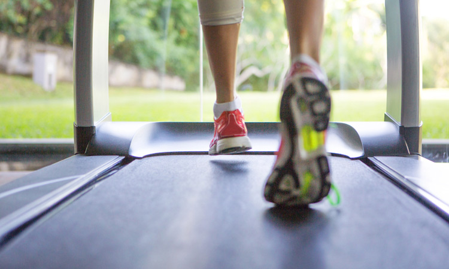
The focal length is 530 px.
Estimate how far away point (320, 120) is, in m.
0.933
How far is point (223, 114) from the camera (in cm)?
136.8
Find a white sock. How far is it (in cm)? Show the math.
Location: (227, 107)
Edges: (214, 111), (241, 103)
Size in pixels = sqrt((241 - 214)^2 + (111 - 103)^2) = 28 px
True size ≈ 7.5 cm
Distance = focal length * true size / size in pixels = 530 * 7.5 / 28 = 142.0 cm
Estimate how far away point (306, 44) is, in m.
1.008
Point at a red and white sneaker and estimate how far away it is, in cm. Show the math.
Location: (302, 139)
Edges: (295, 205), (308, 64)
Size in pixels = sqrt((308 - 295)^2 + (205 - 64)^2) = 142 px
True size ≈ 25.2 cm
Distance = focal length * true size / size in pixels = 530 * 25.2 / 142 = 94.1 cm
